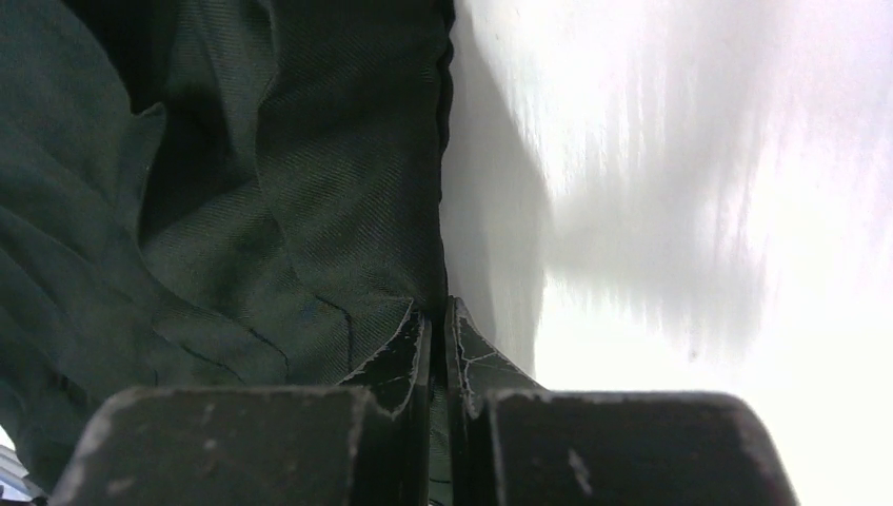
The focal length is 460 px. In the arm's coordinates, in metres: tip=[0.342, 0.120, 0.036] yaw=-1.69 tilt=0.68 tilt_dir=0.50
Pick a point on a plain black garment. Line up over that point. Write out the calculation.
Plain black garment: at (224, 125)
Going straight down, the gripper lands at: (473, 273)
Gap right in the image ≈ -0.094 m
Gap up in the image ≈ 0.054 m
Image right, in the arm's axes = (cos(yaw), sin(yaw)) = (cos(-1.69), sin(-1.69)) = (-0.119, -0.993)
Image up, in the arm's axes = (-sin(yaw), cos(yaw)) = (0.993, -0.119)
Move = gap right × image right + gap up × image up = -0.094 × (-0.119, -0.993) + 0.054 × (0.993, -0.119) = (0.065, 0.087) m
Target = tip + move = (0.342, 0.120) + (0.065, 0.087) = (0.407, 0.207) m
Length of the move = √(0.065² + 0.087²) = 0.109 m
Already lined up (within 0.02 m)? 0.109 ≥ 0.02, so no
